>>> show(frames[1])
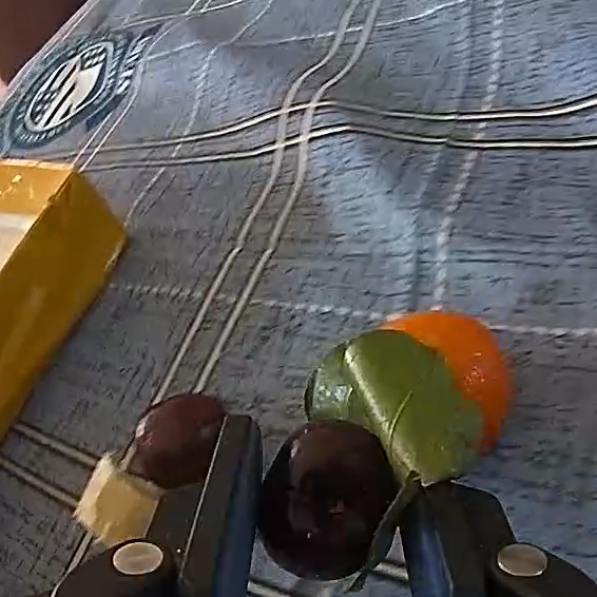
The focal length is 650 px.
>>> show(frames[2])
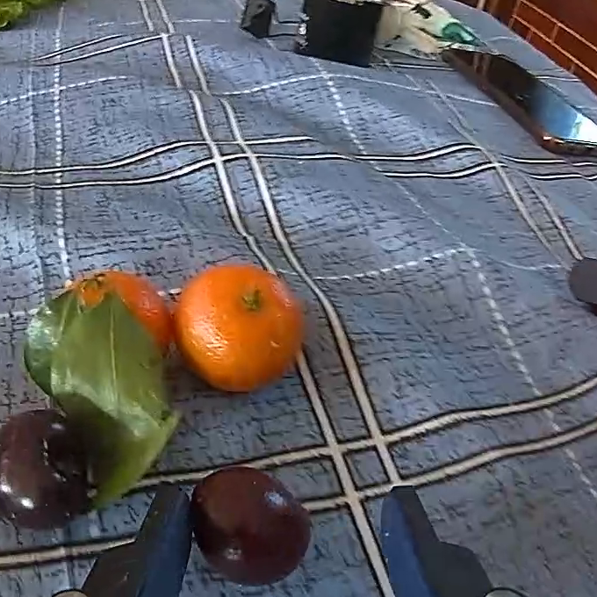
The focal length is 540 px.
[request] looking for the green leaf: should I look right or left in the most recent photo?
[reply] Left.
